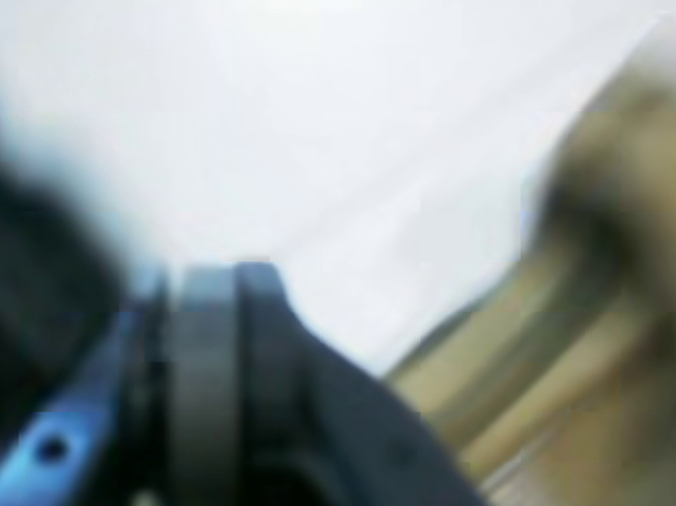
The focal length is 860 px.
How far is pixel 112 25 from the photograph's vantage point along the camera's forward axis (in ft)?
1.085

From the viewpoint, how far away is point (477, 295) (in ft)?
0.795

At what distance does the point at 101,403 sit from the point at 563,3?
23.6 cm

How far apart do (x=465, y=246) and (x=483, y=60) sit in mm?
65

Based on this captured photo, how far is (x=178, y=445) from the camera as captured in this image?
88 mm

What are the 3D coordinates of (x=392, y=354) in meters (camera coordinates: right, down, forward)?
(0.014, 0.029, 0.240)

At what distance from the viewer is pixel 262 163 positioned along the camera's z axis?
0.283 m

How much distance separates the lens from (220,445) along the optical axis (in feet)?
0.291

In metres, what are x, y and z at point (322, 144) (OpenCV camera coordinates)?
(-0.006, -0.033, 0.281)

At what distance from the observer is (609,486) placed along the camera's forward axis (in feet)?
0.687

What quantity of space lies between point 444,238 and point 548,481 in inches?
2.99

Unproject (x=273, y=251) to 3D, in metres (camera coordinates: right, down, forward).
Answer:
(-0.021, 0.000, 0.266)

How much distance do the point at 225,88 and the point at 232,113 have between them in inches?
0.46

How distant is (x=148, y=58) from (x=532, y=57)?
13.3 centimetres

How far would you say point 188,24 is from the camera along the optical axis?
1.052ft

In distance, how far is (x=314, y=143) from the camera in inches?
11.09

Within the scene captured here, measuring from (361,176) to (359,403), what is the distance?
0.612 ft

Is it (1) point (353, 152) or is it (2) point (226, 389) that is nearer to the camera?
(2) point (226, 389)

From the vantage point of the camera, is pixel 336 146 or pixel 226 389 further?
pixel 336 146

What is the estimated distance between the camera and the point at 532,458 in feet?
0.707
